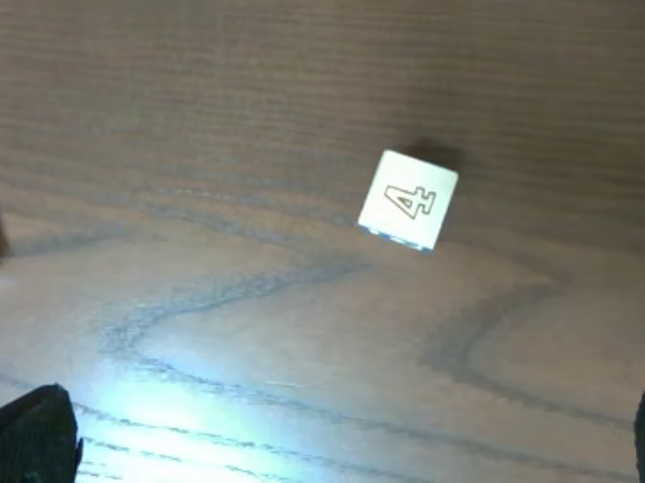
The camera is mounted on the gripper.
**Question:** So how far away from us is pixel (526, 459) in this picture?
**Answer:** 23.0cm.

**Question:** What depth would a depth sensor at the camera report for pixel (270, 144)?
**Answer:** 25.1cm.

**Question:** What depth does the camera see pixel (573, 373) at?
**Answer:** 22.9cm.

**Question:** Estimate how far from the lens pixel (48, 228) is.
**Answer:** 26.2cm.

**Question:** Tell me the distance from the viewpoint to pixel (496, 226).
**Answer:** 23.7cm.

